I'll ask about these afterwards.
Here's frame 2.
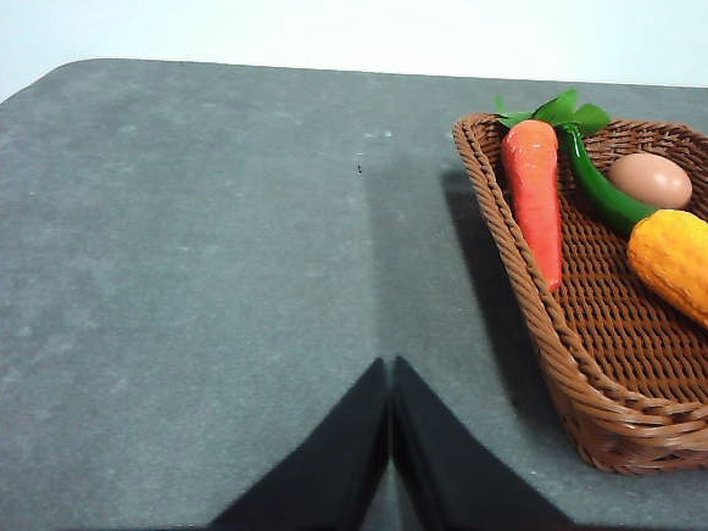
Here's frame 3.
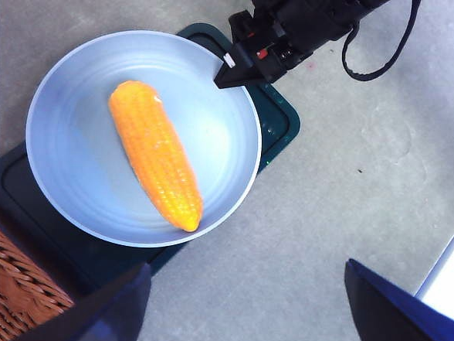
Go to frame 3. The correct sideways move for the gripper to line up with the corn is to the left.
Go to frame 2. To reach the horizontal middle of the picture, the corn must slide left.
